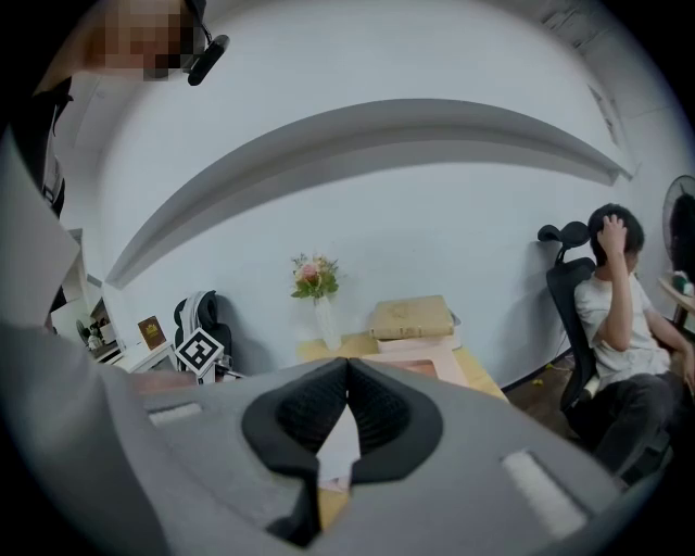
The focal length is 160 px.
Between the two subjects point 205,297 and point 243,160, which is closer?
point 243,160

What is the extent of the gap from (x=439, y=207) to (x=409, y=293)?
34.1 centimetres

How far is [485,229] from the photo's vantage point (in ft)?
1.730

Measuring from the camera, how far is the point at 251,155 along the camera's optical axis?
1.497 ft

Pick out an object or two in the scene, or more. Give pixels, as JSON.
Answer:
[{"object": "sheet", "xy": [342, 442]}]

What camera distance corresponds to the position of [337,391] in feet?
0.311

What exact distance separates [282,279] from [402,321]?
0.481 metres

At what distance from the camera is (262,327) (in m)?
0.708

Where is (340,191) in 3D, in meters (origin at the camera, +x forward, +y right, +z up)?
(0.553, -0.029, 0.309)

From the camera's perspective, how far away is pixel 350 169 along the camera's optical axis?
20.99 inches

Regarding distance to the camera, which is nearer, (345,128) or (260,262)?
(345,128)

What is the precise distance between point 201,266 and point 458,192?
3.982 ft

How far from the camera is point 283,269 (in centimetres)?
63.5

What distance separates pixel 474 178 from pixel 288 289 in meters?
0.872

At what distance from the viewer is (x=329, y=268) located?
1.787ft

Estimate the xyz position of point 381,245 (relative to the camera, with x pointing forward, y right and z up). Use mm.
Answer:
(582, 120, 113)

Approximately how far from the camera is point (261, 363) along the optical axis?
2.507 ft

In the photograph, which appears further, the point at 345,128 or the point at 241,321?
the point at 241,321
